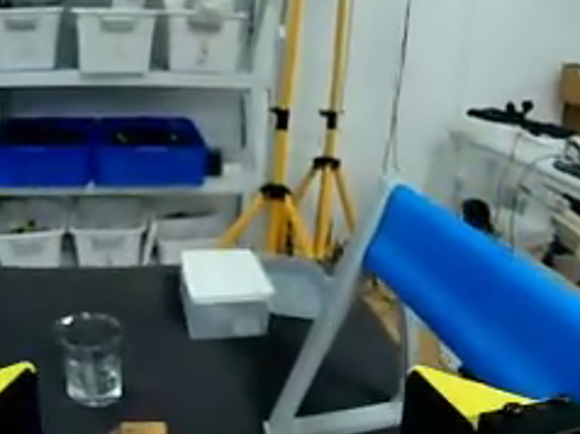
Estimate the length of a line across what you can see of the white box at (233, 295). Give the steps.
Real size ≈ 11.4 cm
Edges: (181, 295), (274, 295)
Size in the image = 274 - 181 = 93 px
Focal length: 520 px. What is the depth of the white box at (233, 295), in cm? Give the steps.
Distance from the camera = focal length × real size / size in the image = 520 × 11.4 / 93 = 63.7 cm
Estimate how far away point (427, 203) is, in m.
0.356
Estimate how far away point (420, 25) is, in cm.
249.7
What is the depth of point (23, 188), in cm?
181.9
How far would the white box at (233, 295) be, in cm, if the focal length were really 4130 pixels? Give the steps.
Distance from the camera = focal length × real size / size in the image = 4130 × 11.4 / 93 = 506.3 cm
